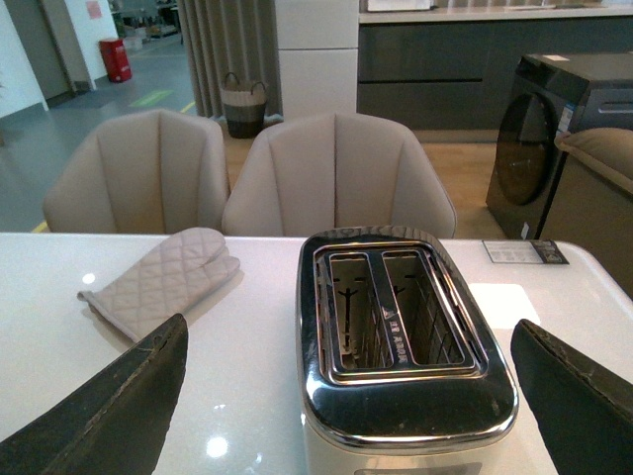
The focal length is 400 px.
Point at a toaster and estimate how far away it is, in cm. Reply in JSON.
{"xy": [401, 391], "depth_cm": 26.8}
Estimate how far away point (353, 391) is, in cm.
26.9
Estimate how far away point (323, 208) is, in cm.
93.1
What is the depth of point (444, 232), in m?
0.835
